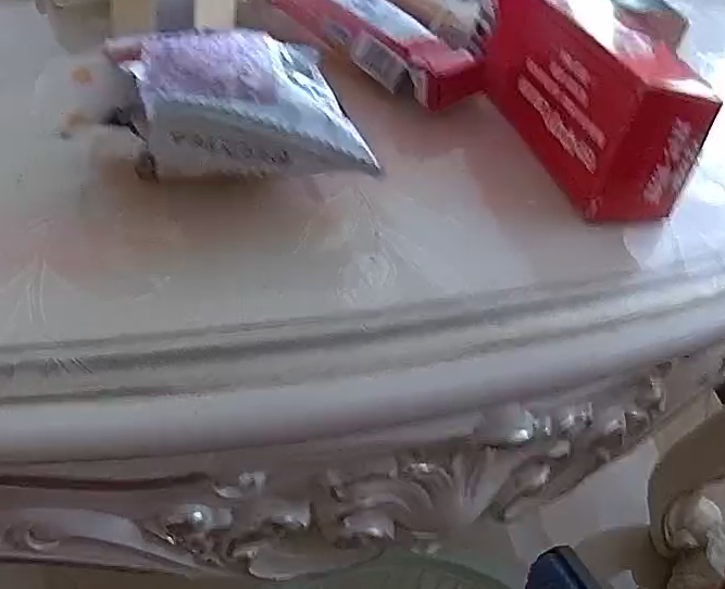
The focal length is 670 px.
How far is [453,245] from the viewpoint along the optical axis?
0.178 m

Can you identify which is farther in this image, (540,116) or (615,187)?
(540,116)

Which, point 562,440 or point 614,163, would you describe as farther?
point 562,440

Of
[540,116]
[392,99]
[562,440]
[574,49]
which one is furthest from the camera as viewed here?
[562,440]

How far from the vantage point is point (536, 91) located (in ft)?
0.675

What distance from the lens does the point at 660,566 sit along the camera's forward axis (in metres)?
0.618

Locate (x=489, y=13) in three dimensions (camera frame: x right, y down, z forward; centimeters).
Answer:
(5.0, -10.4, 23.0)

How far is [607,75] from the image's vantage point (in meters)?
0.173

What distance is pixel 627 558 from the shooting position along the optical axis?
62.5cm

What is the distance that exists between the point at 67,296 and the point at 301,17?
5.99 inches

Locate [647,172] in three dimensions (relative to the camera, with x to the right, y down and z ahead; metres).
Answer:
(0.084, -0.037, 0.181)

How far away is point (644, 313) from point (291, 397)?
0.340 feet

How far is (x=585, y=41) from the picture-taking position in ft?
0.592

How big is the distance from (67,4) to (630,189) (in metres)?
0.264

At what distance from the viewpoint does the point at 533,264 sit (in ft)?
0.579

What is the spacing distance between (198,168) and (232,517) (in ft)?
0.484

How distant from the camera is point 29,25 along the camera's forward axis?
27.1 cm

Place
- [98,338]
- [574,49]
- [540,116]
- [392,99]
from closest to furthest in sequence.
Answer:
1. [98,338]
2. [574,49]
3. [540,116]
4. [392,99]

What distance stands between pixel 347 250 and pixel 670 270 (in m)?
0.097

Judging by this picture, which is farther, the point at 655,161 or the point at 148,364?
the point at 655,161

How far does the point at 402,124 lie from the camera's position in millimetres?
220

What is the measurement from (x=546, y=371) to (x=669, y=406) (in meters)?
0.207

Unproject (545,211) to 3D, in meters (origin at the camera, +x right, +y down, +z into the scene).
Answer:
(0.055, -0.025, 0.193)
